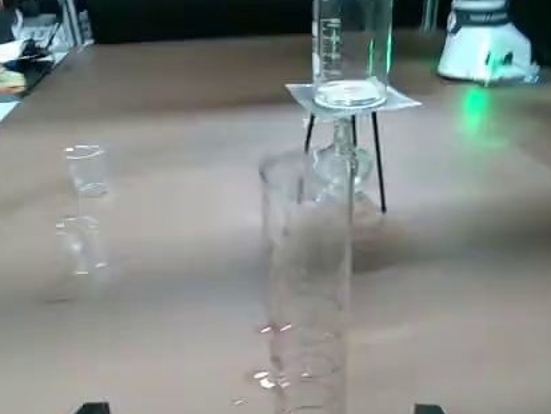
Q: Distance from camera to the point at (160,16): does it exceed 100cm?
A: Yes.
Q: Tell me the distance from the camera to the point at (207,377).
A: 40.4cm.
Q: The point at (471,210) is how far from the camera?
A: 62.6cm.
